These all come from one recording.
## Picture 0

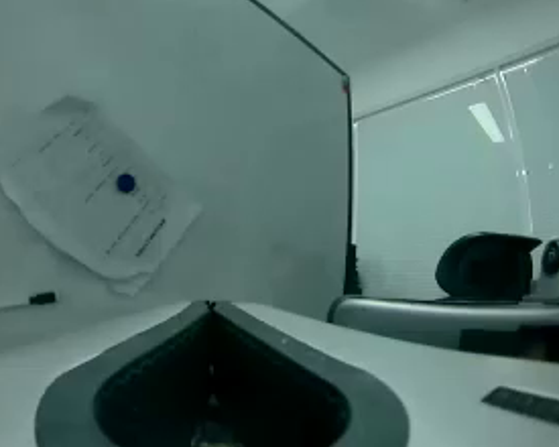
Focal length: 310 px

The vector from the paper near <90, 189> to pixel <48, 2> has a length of three hundred forty-six millimetres.
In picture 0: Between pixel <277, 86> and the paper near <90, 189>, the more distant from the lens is pixel <277, 86>.
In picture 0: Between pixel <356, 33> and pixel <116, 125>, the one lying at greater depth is pixel <356, 33>.
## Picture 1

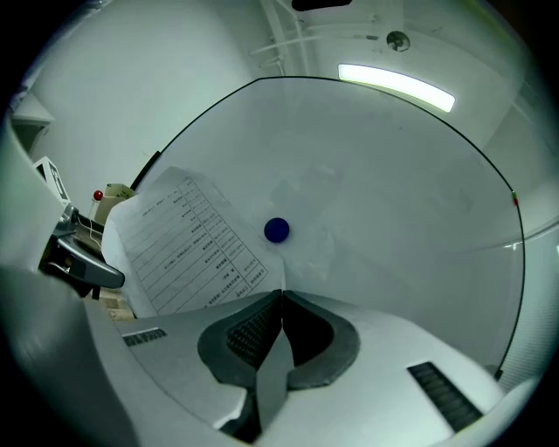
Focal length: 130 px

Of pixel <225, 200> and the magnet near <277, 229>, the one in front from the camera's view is the magnet near <277, 229>.
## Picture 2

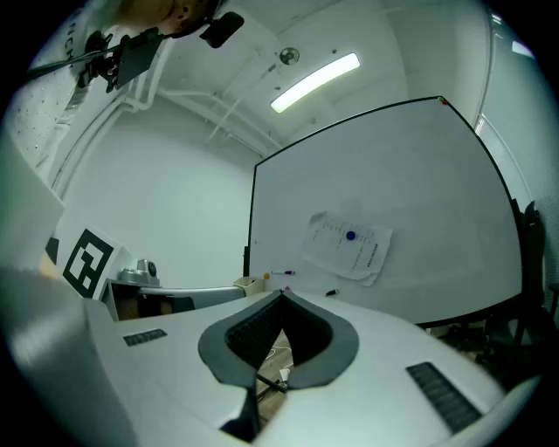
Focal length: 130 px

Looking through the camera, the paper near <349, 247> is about four hundred forty-seven millimetres away.
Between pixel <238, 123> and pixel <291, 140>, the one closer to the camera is pixel <238, 123>.
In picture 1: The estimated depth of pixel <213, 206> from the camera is one hundred ninety-five millimetres.
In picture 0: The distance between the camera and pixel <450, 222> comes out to two thousand ninety-six millimetres.
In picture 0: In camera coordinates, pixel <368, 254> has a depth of two thousand four hundred fifty-five millimetres.
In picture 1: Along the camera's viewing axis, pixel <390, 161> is one hundred seventy-three millimetres out.
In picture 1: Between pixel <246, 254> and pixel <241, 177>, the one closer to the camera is pixel <246, 254>.
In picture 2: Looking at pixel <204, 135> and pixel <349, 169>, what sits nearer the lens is pixel <349, 169>.
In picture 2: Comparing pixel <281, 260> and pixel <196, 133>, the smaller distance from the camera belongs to pixel <281, 260>.
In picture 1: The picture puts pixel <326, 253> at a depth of one hundred forty-four millimetres.
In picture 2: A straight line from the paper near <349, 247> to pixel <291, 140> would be two thousand five hundred seventy-eight millimetres long.
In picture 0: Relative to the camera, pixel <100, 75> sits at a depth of four hundred twenty-two millimetres.
